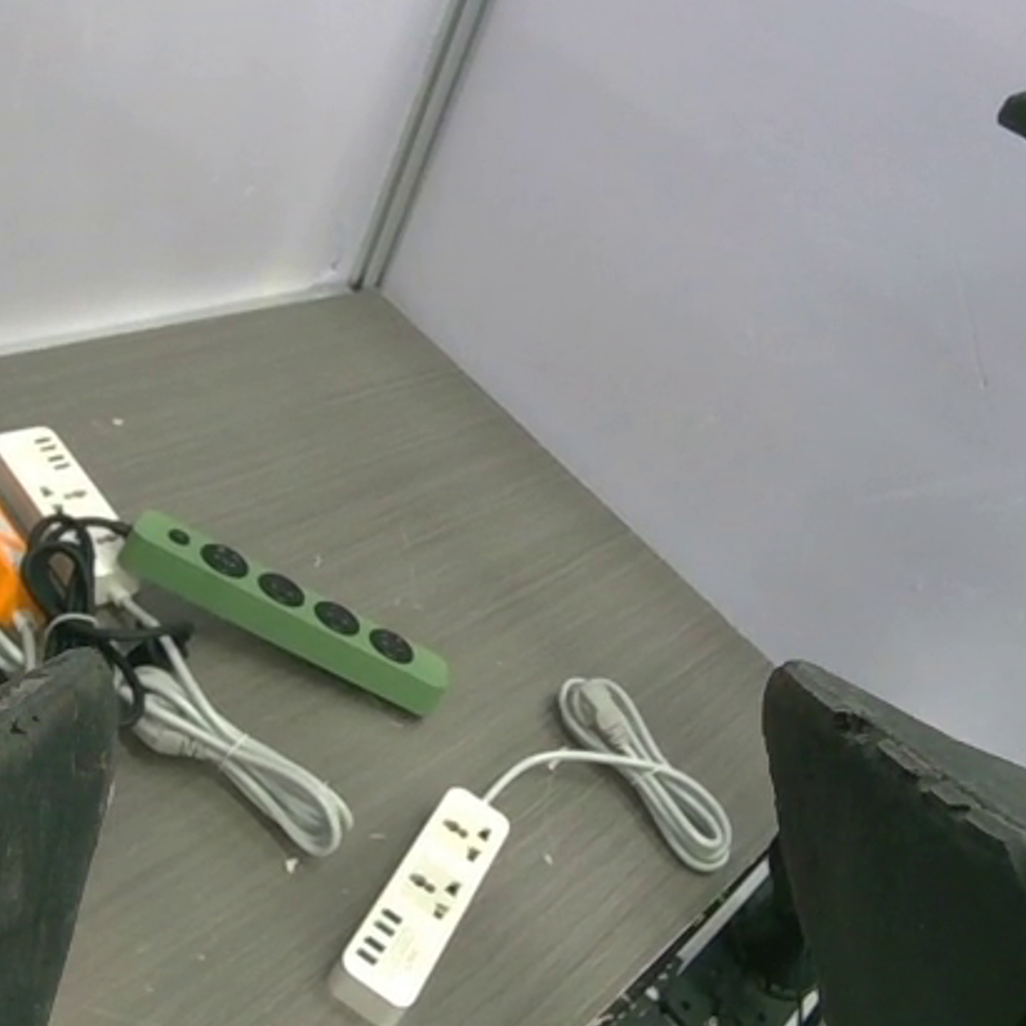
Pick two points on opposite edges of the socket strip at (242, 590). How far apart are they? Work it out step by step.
True span ≈ 24.3 cm
Edge pixels: (131, 535), (444, 691)
Apparent span = sqrt((444 - 131)^2 + (691 - 535)^2) = 350 px
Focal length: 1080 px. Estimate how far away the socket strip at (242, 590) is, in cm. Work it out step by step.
Depth = focal length * true span / apparent span = 1080 * 24.3 / 350 = 75.0 cm
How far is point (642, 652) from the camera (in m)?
0.941
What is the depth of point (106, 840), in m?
0.647
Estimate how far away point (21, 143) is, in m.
0.810
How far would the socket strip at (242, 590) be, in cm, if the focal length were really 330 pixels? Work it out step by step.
Depth = focal length * true span / apparent span = 330 * 24.3 / 350 = 22.9 cm
